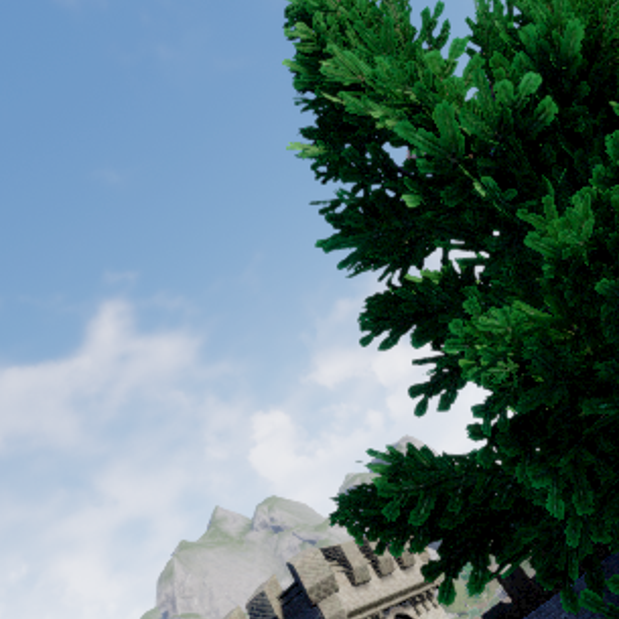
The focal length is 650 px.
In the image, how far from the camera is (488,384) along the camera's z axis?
174 centimetres

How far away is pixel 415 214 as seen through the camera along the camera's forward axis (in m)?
3.45

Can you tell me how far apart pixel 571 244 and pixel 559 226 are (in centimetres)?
6

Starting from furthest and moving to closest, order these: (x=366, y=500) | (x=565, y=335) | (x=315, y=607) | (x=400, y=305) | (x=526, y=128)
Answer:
(x=315, y=607) > (x=400, y=305) > (x=366, y=500) > (x=526, y=128) > (x=565, y=335)

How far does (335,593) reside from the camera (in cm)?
2951

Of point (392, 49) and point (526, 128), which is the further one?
point (392, 49)

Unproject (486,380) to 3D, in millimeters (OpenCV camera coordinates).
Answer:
(467, 177, 1749)

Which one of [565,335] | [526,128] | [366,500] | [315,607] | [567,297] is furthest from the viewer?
[315,607]

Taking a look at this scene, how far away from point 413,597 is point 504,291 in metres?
34.6

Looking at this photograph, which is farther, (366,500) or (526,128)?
(366,500)

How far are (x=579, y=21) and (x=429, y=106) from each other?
0.62 meters

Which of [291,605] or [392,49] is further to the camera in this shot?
[291,605]

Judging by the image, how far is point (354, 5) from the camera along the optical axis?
4011 mm

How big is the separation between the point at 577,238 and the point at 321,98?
104 inches

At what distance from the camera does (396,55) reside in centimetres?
360

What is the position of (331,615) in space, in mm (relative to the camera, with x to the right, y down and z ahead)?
(928, 12621, 28668)

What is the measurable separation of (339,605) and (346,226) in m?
28.6

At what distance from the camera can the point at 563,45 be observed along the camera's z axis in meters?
2.32

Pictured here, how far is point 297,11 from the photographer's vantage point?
4.76 metres

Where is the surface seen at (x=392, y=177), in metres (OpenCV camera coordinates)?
(0.43, -0.70, 3.34)

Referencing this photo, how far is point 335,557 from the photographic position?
3142 centimetres

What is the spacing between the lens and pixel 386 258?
3.56 meters

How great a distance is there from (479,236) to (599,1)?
103 cm
